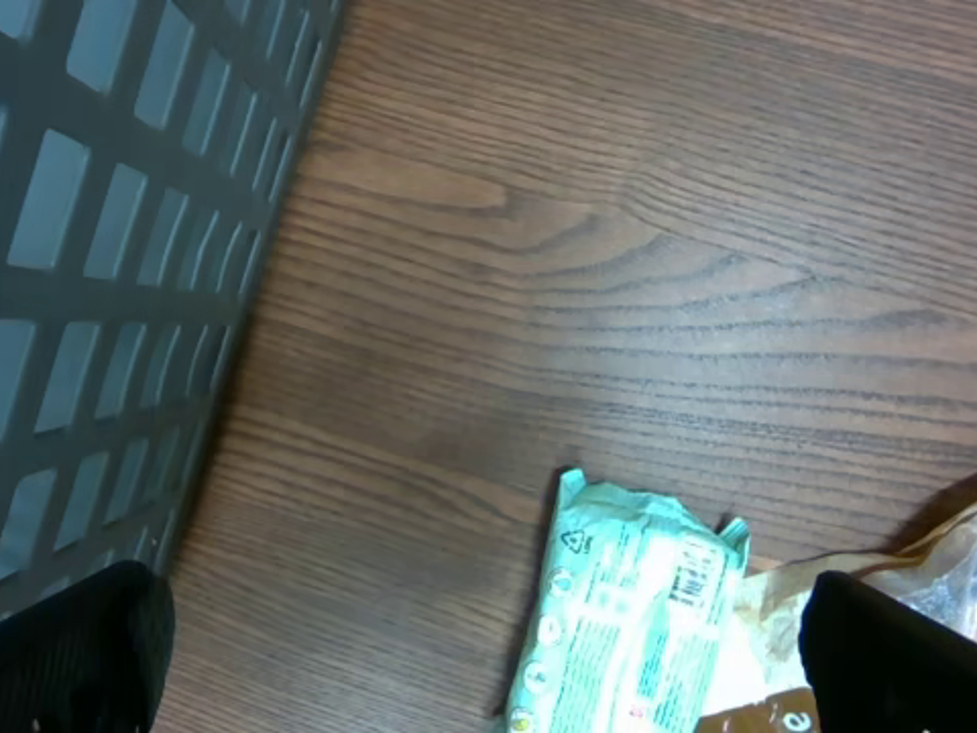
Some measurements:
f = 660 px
fingertip-to-grey basket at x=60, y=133 lateral offset	3.0 inches left.
remaining end effector advance to the grey basket	2.2 inches.
Cam-frame TCP up/down to face the grey basket	Up.
